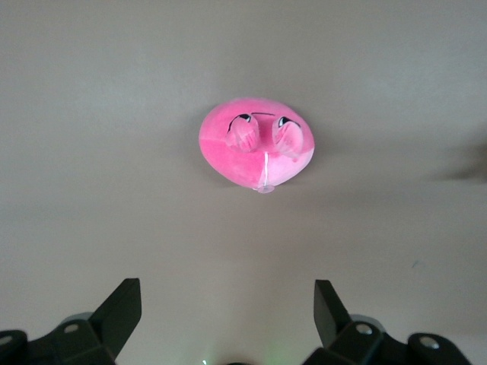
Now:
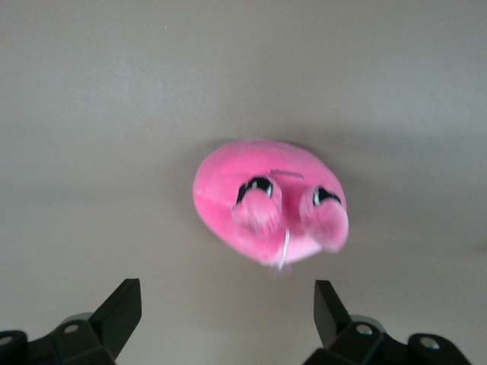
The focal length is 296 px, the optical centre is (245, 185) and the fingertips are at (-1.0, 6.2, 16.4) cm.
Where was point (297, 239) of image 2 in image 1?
[274, 160]
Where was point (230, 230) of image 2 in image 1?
[227, 160]
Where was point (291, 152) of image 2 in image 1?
[267, 101]
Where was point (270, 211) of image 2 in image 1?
[248, 131]
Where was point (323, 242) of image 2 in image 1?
[288, 154]
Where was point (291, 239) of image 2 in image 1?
[270, 161]
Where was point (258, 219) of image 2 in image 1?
[241, 136]
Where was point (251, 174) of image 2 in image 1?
[237, 115]
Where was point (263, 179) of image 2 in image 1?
[245, 114]
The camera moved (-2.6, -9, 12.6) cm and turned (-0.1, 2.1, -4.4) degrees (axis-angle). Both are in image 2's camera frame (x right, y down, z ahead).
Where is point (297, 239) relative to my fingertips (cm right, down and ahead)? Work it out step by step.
Match in image 1: (274, 160)
Lens distortion: small
Corrected for the turn = (274, 160) rotated by (0.1, -2.1, 4.4) degrees = (265, 161)
Parallax in y = 161 - 239 = -78 px
Pixels from centre = 161 - 185 = -24 px
Depth = (focal length * move down - pixels from centre * move ahead) / parallax = (296 * (-9) - (-24) * 12.6) / (-78) = (-2664 - (-302.4)) / (-78) = -2361.6 / (-78) = 30.3 cm
Right of the camera = (x - centre x) * depth / focal length = (297 - 245) * 30.3 / 296 = 5.3 cm
Down from the camera = (y - centre y) * depth / focal length = (239 - 185) * 30.3 / 296 = 5.5 cm
From the fingertips = (right, down, depth) - fingertips = (5.3, 5.5, 30.3) - (-1.0, 6.2, 16.4) = (6.3, -0.7, 13.9) cm
Between the fingers? no
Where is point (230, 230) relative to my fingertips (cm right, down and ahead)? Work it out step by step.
Match in image 1: (227, 160)
Lens distortion: small
Corrected for the turn = (227, 160) rotated by (0.1, -2.1, 4.4) degrees = (218, 158)
Parallax in y = 158 - 230 = -72 px
Pixels from centre = 158 - 185 = -27 px
Depth = (focal length * move down - pixels from centre * move ahead) / parallax = (296 * (-9) - (-27) * 12.6) / (-72) = (-2664 - (-340.2)) / (-72) = -2323.8 / (-72) = 32.3 cm
Right of the camera = (x - centre x) * depth / focal length = (230 - 245) * 32.3 / 296 = -1.6 cm
Down from the camera = (y - centre y) * depth / focal length = (230 - 185) * 32.3 / 296 = 4.9 cm
From the fingertips = (right, down, depth) - fingertips = (-1.6, 4.9, 32.3) - (-1.0, 6.2, 16.4) = (-0.6, -1.3, 15.9) cm
Between the fingers? no
